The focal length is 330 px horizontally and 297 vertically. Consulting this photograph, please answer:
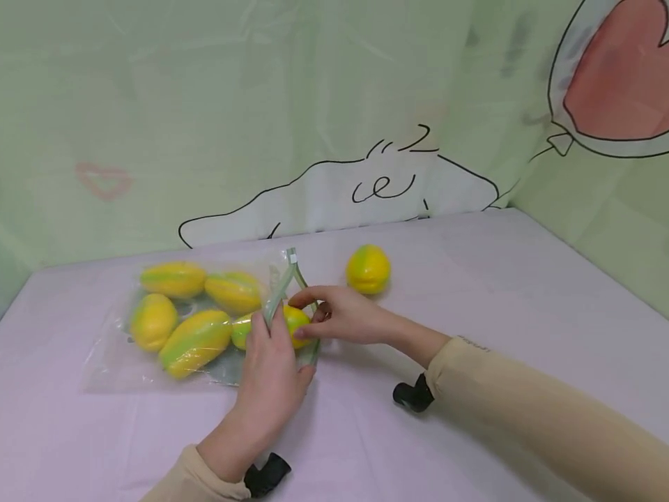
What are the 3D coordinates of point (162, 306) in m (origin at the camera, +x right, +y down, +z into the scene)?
(-0.250, 0.091, 0.450)

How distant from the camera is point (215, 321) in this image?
43.9 centimetres

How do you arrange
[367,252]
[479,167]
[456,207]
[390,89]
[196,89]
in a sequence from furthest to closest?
[456,207] > [479,167] > [367,252] > [390,89] > [196,89]

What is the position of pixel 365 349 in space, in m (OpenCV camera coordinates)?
(0.040, 0.148, 0.468)

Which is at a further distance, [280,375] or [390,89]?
[390,89]

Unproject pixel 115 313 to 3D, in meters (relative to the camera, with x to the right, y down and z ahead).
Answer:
(-0.330, 0.106, 0.456)

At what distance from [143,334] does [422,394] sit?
35.7cm

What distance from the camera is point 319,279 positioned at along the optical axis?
695 millimetres

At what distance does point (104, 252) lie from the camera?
571 millimetres

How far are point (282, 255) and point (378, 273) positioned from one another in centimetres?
15.1

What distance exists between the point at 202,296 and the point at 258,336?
19.9 centimetres

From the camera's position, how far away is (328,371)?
44.5cm

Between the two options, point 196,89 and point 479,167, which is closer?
point 196,89

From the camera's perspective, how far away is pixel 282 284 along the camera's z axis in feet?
1.408

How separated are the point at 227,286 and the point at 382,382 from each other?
0.257 meters

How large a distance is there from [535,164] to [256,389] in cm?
69.4

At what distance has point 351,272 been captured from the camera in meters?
0.528

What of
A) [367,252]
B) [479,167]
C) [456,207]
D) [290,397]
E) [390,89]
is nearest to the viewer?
[290,397]

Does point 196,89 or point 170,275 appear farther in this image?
point 170,275

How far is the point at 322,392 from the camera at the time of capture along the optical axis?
1.387 ft

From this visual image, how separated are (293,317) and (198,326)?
13.0cm

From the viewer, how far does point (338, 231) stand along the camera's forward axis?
2.321ft

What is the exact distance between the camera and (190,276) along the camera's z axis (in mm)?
503
